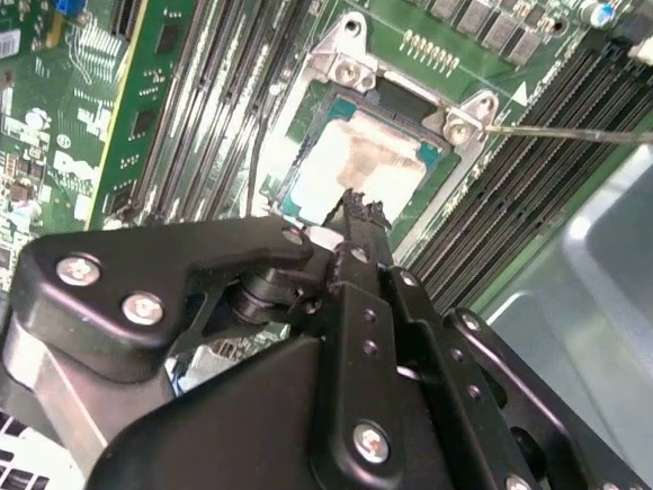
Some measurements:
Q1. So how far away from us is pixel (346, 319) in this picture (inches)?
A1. 3.4 inches.

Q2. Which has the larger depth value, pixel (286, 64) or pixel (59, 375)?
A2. Pixel (286, 64).

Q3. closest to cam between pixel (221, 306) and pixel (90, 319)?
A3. Pixel (90, 319).

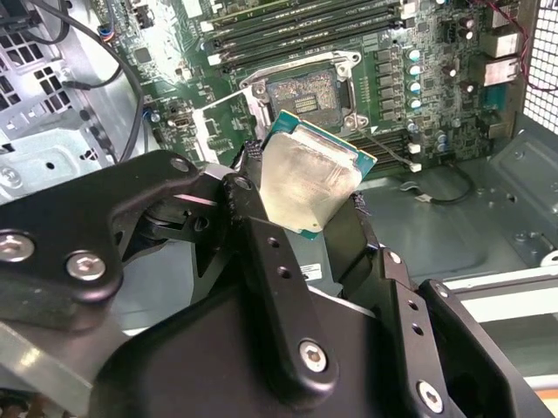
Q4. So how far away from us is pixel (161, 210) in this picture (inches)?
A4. 3.9 inches.

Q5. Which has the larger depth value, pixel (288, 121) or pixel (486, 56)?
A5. Pixel (486, 56).

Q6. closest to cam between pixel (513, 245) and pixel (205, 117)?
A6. Pixel (513, 245).

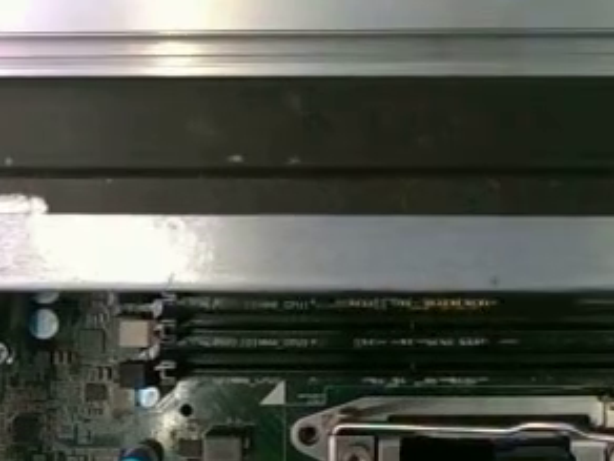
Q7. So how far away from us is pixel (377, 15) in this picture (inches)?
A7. 9.8 inches.

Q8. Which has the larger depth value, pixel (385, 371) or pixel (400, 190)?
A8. Pixel (385, 371).

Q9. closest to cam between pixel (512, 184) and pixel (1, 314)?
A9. Pixel (512, 184).

